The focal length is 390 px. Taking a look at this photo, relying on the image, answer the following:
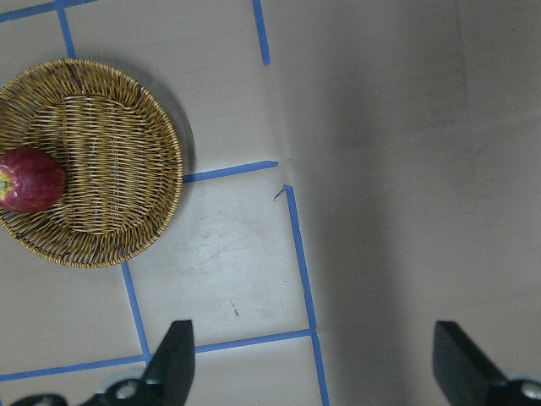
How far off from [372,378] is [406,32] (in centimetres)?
46.1

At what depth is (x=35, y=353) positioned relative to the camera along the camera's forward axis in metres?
0.554

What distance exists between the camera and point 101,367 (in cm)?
55.6

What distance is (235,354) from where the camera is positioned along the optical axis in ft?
1.799

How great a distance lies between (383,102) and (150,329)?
0.436 metres

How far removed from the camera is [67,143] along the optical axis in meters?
0.501

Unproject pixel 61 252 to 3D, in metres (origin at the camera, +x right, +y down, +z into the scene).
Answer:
(-0.276, 0.065, 0.505)

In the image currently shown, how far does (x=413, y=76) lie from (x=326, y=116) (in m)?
0.117

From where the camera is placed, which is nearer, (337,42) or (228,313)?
(337,42)

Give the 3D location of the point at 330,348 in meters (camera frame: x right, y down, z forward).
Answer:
(0.079, 0.203, 0.543)

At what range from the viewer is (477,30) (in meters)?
0.475

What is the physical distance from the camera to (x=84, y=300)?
0.540m

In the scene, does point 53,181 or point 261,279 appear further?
point 261,279

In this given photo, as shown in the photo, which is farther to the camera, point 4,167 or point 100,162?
point 100,162

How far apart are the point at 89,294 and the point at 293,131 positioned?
35.7 cm

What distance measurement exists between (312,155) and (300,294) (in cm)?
18.9

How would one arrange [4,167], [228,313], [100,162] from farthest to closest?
[228,313] > [100,162] > [4,167]

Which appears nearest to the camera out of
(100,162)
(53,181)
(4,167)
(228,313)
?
(4,167)

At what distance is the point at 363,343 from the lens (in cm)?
54.1

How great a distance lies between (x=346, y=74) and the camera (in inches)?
19.15

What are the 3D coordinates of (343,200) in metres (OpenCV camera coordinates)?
(0.090, -0.003, 0.511)

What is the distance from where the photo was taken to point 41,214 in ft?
1.683

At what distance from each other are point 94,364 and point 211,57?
1.490 ft
